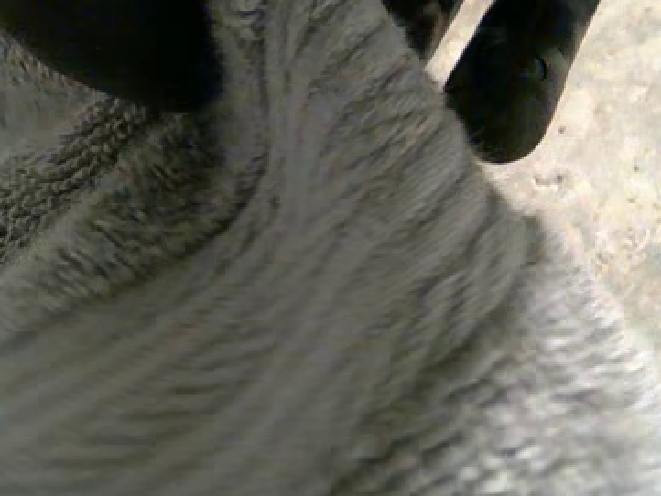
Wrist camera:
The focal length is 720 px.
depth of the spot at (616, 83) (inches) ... 25.6
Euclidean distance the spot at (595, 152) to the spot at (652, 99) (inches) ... 2.7
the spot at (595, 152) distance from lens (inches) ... 25.4
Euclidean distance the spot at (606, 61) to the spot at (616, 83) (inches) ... 0.9
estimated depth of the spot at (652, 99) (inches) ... 25.3
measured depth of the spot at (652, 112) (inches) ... 25.2
